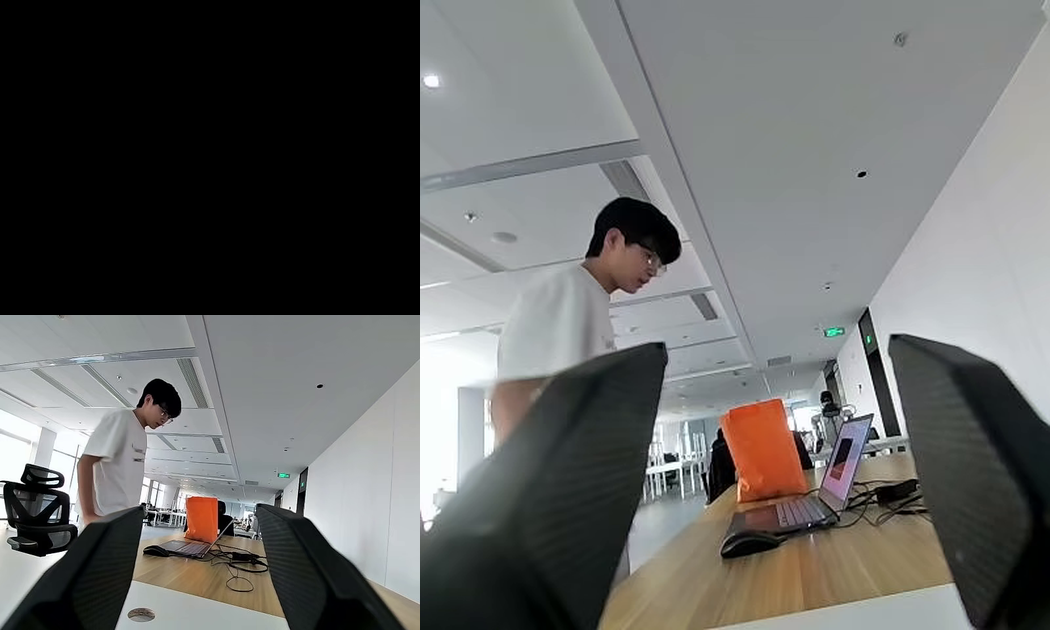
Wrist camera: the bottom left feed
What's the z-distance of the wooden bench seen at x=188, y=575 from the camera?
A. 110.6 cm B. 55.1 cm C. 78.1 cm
B.

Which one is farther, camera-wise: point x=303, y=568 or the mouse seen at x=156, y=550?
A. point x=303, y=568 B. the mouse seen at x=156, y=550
B.

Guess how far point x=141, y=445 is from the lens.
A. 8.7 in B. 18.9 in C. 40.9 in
C.

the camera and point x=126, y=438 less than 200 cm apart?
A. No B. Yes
B.

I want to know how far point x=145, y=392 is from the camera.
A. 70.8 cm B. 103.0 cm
B.

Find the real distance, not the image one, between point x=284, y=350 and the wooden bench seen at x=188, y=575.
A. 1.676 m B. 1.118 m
A.

